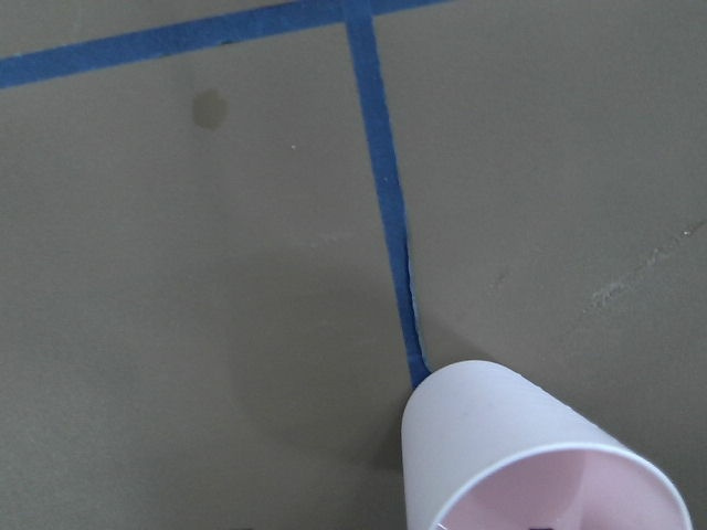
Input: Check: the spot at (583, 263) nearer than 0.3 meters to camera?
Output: yes
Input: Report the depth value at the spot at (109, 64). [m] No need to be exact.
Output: about 0.18 meters
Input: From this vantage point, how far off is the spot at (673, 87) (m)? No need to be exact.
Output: about 0.20 meters
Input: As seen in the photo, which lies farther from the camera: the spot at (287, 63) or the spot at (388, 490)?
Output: the spot at (388, 490)
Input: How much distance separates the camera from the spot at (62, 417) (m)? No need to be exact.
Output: about 0.21 meters
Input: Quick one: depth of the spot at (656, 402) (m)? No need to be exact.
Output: about 0.22 meters
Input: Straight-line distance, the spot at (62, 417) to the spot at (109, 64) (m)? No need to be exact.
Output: about 0.14 meters
